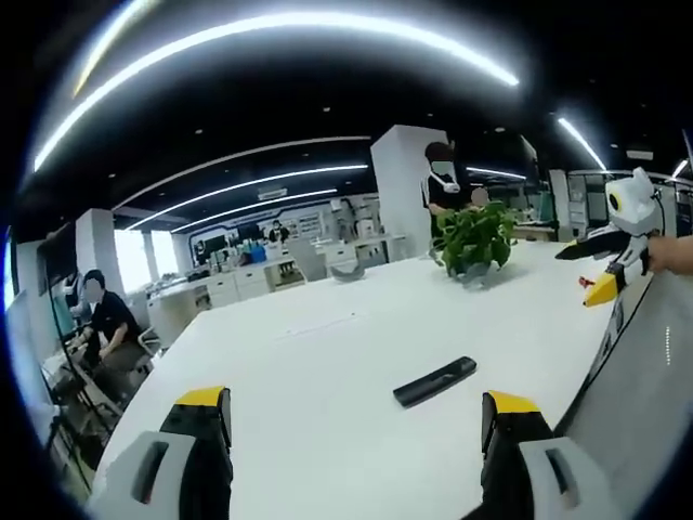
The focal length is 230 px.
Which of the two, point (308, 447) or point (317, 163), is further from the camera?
point (317, 163)

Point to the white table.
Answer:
(325, 358)

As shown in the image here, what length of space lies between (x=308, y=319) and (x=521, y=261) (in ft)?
3.185

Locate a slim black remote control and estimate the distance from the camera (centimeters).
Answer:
[436, 381], 32.6 centimeters

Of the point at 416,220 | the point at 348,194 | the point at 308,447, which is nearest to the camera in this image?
the point at 308,447

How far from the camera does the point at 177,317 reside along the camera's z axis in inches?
96.75

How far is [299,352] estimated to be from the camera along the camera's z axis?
52.3cm

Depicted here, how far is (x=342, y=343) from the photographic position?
532 mm

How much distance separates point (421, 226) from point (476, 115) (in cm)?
200.0

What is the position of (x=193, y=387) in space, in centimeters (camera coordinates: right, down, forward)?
(-39.1, 25.7, 39.4)

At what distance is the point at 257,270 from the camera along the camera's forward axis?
255.0 centimetres

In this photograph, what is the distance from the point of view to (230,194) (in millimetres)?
4085

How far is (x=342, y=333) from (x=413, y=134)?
10.460ft

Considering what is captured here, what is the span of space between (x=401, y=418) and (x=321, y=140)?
3.779 m

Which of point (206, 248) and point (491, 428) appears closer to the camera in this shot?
point (491, 428)

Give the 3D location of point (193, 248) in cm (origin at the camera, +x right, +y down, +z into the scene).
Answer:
(-398.2, -73.8, 446.0)

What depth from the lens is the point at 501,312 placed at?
502mm

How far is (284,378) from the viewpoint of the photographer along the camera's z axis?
42.3 cm

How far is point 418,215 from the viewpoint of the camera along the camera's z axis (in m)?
2.926

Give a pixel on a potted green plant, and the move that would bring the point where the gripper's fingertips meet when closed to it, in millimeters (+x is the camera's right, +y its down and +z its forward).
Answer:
(476, 241), offset (437, -190, 626)
